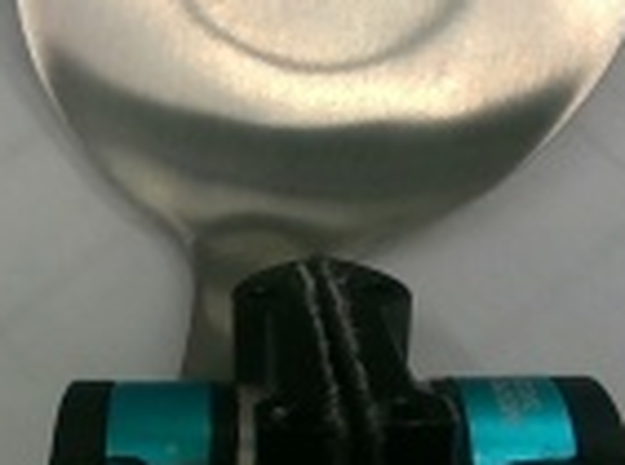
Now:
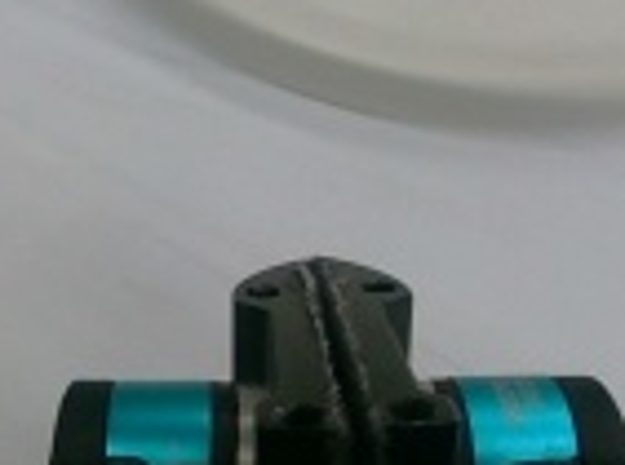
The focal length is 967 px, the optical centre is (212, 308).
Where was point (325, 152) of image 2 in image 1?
out of view
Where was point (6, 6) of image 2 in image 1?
out of view
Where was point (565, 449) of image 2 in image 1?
on the gripper
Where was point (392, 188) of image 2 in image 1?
out of view
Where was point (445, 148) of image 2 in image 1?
out of view
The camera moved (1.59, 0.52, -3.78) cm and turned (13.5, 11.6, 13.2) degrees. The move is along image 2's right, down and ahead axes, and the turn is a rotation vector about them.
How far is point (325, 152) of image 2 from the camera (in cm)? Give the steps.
Match in image 1: out of view, so can't triangulate
Depth: about 18.0 cm
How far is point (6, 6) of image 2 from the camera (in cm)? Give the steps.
Match in image 1: out of view, so can't triangulate
Depth: about 20.2 cm
